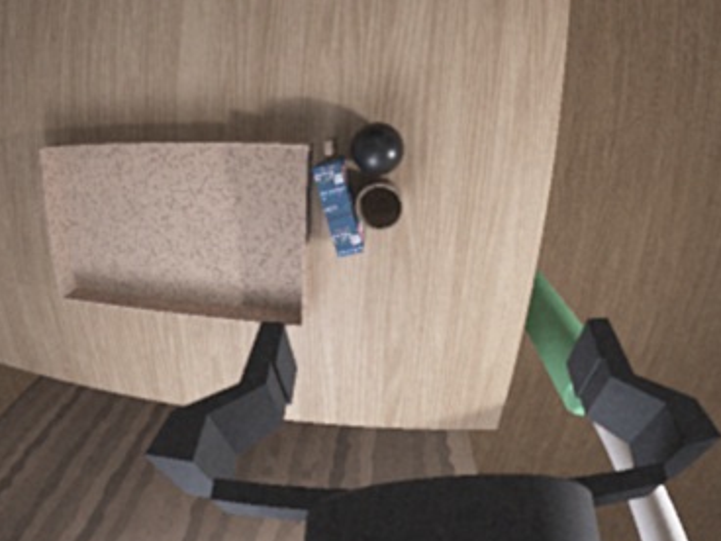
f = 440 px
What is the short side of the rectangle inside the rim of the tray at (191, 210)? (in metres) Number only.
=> 0.206
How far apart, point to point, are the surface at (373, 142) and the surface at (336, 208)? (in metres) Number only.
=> 0.077
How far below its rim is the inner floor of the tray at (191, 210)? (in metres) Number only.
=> 0.036
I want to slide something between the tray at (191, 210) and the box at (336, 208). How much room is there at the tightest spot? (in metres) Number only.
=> 0.008
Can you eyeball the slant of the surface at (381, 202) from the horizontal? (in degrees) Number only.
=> 1
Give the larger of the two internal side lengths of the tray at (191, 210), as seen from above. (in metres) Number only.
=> 0.355
